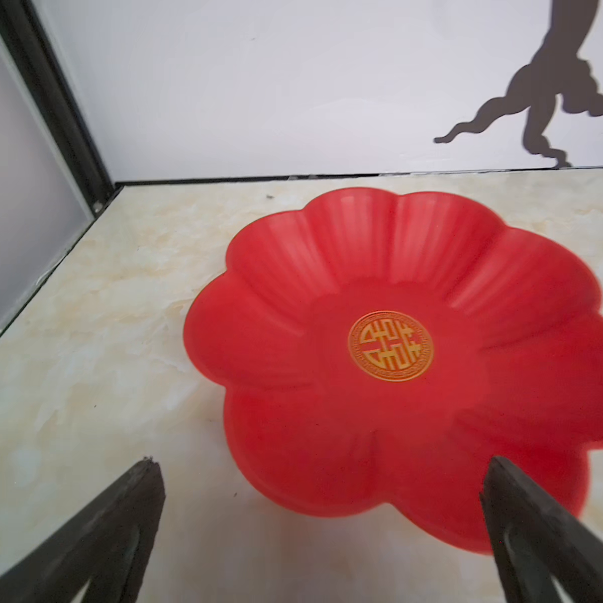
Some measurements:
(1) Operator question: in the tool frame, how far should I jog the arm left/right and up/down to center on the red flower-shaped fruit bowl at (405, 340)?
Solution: The in-plane displacement from the gripper axis to the red flower-shaped fruit bowl at (405, 340) amounts to 2.5 in right and 2.1 in down.
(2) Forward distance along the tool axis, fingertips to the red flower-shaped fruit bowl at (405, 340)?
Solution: In the pointing direction, the distance still to close between the jaws and the red flower-shaped fruit bowl is 5.6 in.
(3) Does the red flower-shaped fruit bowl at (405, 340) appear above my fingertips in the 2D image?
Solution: Yes.
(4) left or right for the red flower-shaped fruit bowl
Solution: In the photo, the red flower-shaped fruit bowl is found to the right of the gripper.
